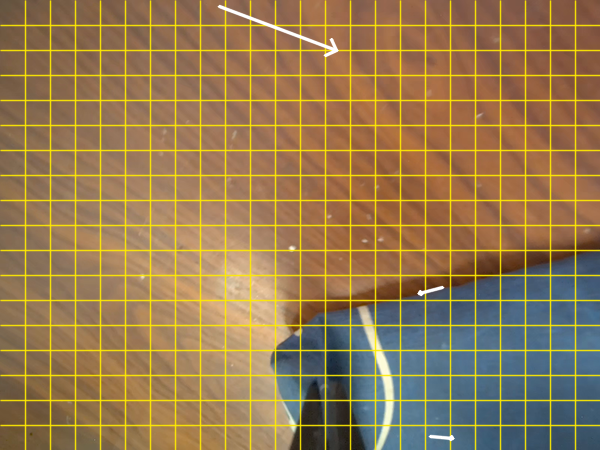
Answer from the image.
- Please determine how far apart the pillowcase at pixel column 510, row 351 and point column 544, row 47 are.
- 0.131 m
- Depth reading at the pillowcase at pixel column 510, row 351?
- 0.116 m
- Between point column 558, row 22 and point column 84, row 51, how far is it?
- 0.205 m
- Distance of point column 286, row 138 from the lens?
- 0.121 m
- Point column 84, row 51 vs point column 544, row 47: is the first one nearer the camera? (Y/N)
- N
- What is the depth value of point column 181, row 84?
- 0.122 m
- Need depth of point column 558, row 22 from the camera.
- 0.098 m
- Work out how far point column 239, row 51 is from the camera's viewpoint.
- 0.117 m
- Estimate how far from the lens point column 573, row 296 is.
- 0.107 m
